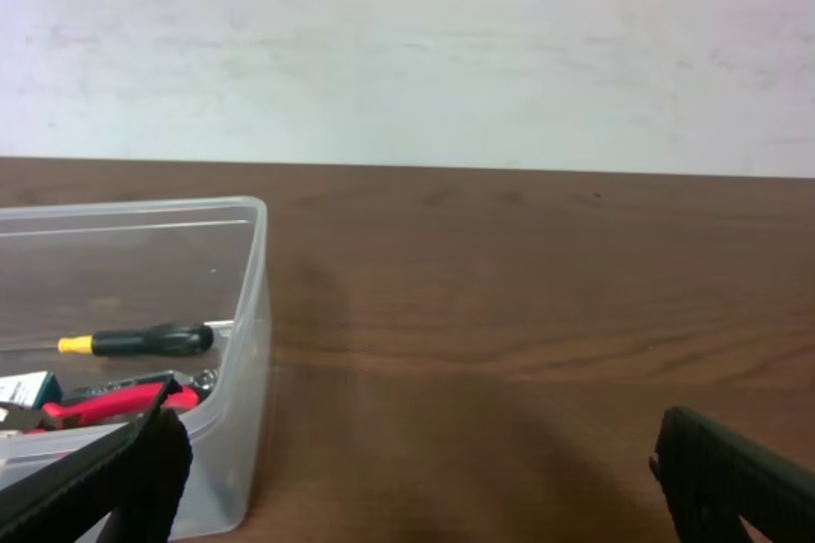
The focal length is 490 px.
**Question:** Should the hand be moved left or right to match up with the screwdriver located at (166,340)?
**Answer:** left

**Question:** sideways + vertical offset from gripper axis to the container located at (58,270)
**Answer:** left 9.4 in, then down 2.5 in

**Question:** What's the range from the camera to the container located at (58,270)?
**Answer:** approx. 12.6 in

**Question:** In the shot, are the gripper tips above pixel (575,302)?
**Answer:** no

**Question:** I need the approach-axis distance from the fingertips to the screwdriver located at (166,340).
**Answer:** approx. 8.1 in

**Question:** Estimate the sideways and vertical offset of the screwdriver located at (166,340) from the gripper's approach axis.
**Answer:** left 6.7 in, then down 4.2 in

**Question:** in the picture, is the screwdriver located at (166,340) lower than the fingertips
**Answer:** no

